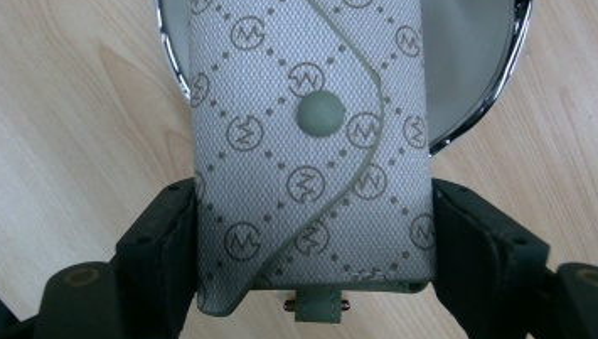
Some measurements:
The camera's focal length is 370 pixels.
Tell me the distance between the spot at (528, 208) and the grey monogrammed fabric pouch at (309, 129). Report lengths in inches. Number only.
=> 9.1
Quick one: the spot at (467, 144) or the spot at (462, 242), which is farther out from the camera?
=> spot at (467, 144)
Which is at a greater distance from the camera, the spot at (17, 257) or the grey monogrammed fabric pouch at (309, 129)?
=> spot at (17, 257)
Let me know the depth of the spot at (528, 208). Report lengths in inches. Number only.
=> 10.0
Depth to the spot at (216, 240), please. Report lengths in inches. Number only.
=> 3.3
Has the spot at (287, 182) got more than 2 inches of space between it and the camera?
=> yes
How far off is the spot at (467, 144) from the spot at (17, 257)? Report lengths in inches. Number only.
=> 10.9
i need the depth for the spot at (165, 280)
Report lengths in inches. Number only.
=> 2.7
